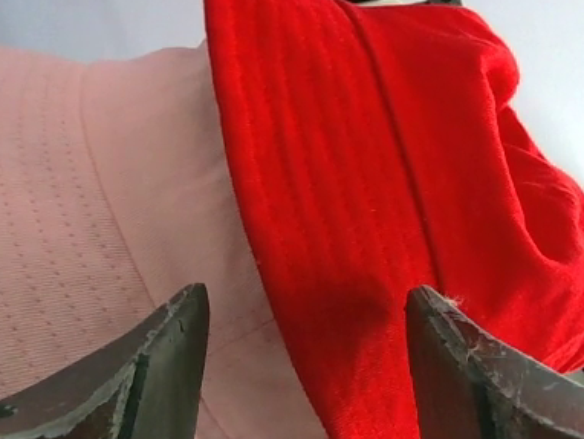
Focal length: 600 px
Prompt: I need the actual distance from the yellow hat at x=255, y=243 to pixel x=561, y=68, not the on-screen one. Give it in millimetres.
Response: not found

Prompt: Measure the straight-line distance from pixel x=500, y=205 to pixel x=234, y=239. Give it in millimetres.
Response: 73

Prompt: Is the separation between pixel x=42, y=135 and the camera under 390 mm? Return a boolean.
Response: true

Prompt: Nearer to camera: pixel x=522, y=110, or the soft red fabric bucket hat at x=419, y=205?
Response: soft red fabric bucket hat at x=419, y=205

Prompt: Locate the pale pink bucket hat with one point.
Response: x=38, y=222

